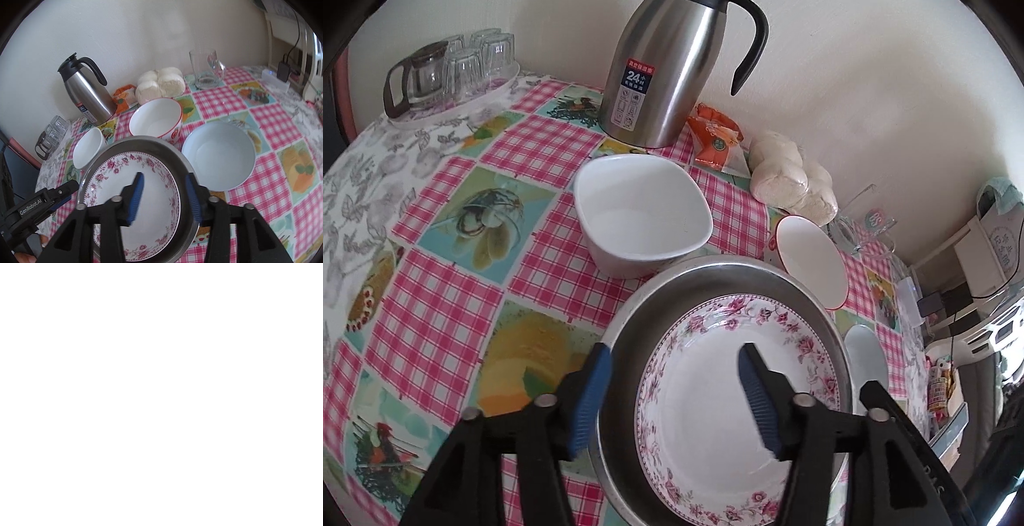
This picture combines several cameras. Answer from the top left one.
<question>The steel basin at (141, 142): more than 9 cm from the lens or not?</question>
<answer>Yes</answer>
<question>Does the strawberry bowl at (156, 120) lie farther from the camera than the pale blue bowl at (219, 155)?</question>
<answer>Yes</answer>
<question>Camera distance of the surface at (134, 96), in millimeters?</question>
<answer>About 383 mm.</answer>
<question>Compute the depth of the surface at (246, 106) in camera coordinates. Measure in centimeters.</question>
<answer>Depth: 25.3 cm.</answer>
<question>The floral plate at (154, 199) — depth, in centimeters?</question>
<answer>Somewhere near 18.2 cm.</answer>
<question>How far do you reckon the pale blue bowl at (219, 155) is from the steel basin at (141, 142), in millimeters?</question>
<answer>I'd say 137 mm.</answer>
